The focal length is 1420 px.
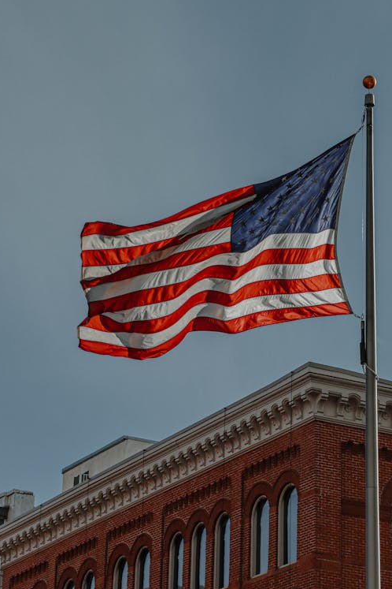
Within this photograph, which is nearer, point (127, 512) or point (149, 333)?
point (149, 333)

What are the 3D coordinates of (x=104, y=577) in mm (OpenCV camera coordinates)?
(-2960, 9120, 45810)

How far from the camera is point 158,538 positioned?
142ft

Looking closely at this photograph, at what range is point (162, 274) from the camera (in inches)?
889

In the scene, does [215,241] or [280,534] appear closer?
[215,241]

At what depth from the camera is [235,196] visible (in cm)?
2249

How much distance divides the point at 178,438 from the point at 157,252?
20.3m

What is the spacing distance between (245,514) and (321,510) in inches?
138

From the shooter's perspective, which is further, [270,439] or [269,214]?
[270,439]

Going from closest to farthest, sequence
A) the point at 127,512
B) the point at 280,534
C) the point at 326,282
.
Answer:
the point at 326,282, the point at 280,534, the point at 127,512

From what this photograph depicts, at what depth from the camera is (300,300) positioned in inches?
834

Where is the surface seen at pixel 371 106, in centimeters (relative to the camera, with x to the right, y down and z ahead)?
(269, -287, 2180)

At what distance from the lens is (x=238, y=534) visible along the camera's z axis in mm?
39119

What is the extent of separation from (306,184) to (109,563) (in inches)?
1041

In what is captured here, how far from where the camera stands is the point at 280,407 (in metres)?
38.1

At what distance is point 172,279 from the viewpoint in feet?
73.7

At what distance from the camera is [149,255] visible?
22660 millimetres

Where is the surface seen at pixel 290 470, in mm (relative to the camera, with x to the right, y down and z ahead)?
(2498, 4662, 37696)

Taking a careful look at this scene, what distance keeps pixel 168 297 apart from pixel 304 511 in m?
15.5

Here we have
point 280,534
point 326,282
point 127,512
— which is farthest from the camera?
point 127,512

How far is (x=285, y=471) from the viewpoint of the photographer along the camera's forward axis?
3792 centimetres

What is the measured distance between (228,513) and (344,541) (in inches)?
189

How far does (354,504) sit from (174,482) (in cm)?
778
